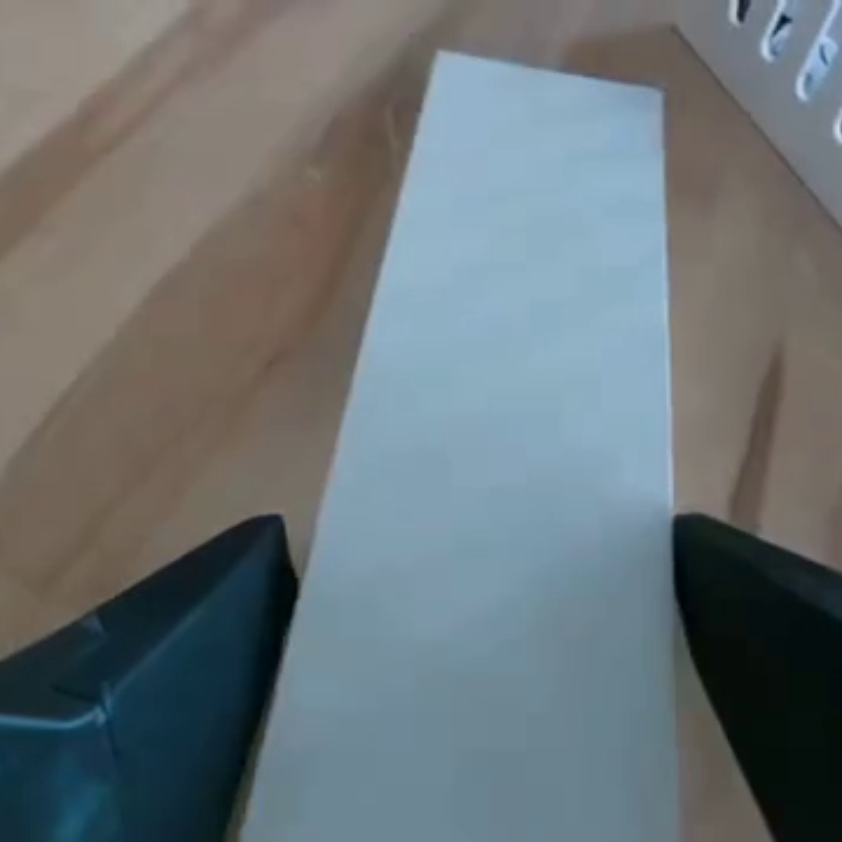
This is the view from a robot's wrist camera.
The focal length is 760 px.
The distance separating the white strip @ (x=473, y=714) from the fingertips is 2.6 cm.
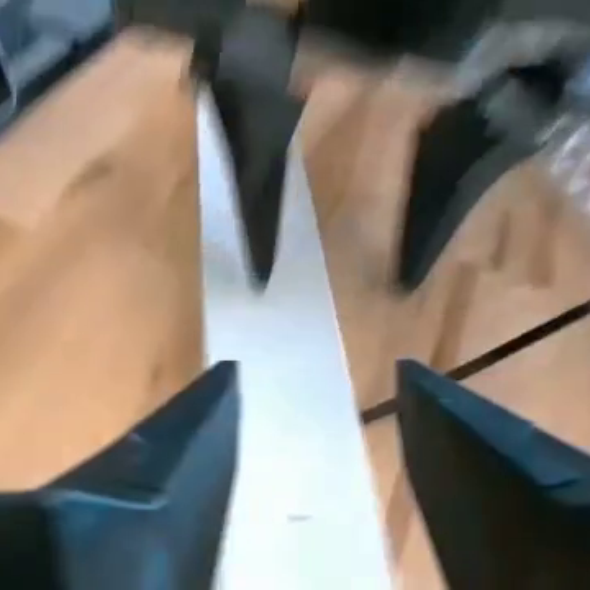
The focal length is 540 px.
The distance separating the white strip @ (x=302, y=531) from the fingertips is 7.2 cm.
